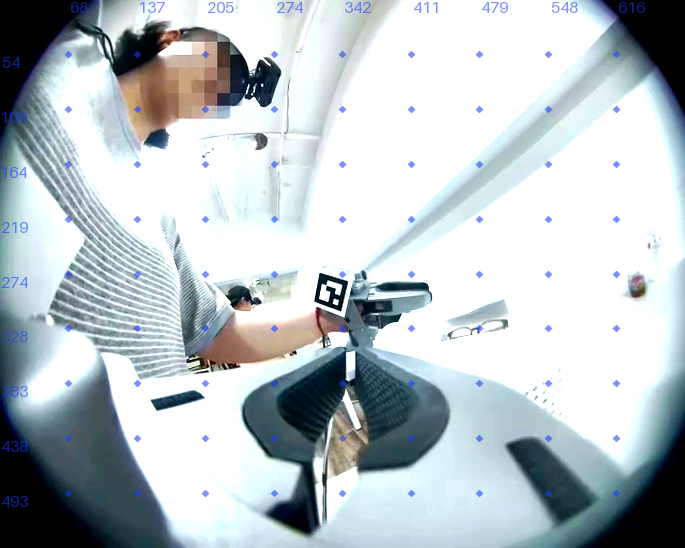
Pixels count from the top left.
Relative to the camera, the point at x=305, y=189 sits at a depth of 253.1 cm.
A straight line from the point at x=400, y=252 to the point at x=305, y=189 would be 214.7 cm long.
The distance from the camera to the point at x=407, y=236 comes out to 105.0 cm.
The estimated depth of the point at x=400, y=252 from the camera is 114.0 cm.
